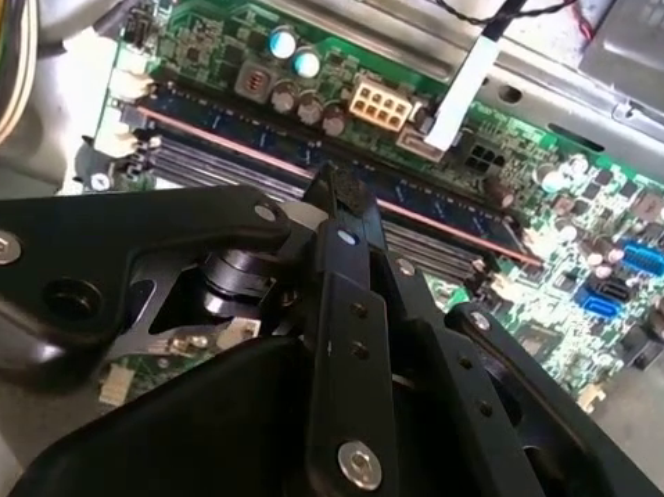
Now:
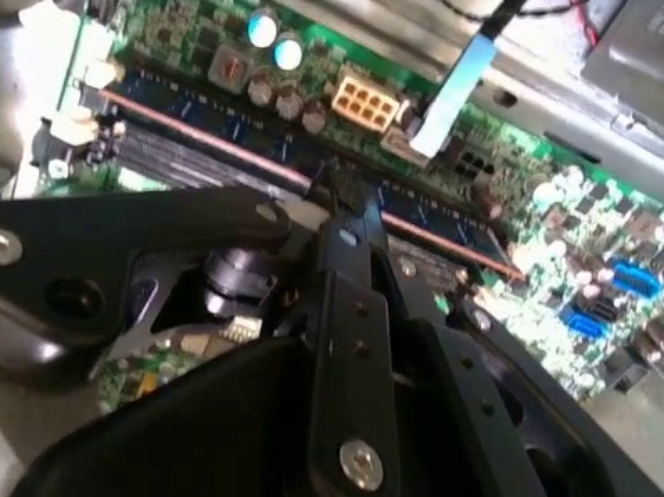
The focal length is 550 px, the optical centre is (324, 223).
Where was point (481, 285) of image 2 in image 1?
[498, 272]
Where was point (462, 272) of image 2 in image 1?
[478, 260]
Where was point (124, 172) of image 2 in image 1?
[159, 182]
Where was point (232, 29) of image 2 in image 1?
[254, 46]
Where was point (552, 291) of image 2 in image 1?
[566, 275]
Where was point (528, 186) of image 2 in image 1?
[537, 175]
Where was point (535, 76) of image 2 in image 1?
[537, 72]
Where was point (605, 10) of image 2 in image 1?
[598, 7]
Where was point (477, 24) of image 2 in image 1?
[480, 26]
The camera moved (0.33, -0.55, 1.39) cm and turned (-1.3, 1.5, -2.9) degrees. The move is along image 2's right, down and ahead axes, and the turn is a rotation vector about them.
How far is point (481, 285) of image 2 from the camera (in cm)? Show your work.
In image 1: (498, 272)
Lens distortion: small
With the camera's turn undone = (498, 272) rotated by (1.3, -1.5, 2.9) degrees = (480, 267)
Shift in y = 267 - 285 = -18 px
Pixels from centre = 267 - 223 = 44 px
Depth = (focal length × move down - pixels from centre × move ahead) / shift = (550 × (-0.55) - 44 × 1.39) / (-18) = (-302.5 - 61.16) / (-18) = -363.66 / (-18) = 20.2 cm
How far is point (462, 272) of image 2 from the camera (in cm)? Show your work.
In image 1: (478, 260)
Lens distortion: small
With the camera's turn undone = (478, 260) rotated by (1.3, -1.5, 2.9) degrees = (461, 255)
Shift in y = 255 - 272 = -17 px
Pixels from centre = 255 - 223 = 32 px
Depth = (focal length × move down - pixels from centre × move ahead) / shift = (550 × (-0.55) - 32 × 1.39) / (-17) = (-302.5 - 44.48) / (-17) = -346.98 / (-17) = 20.4 cm
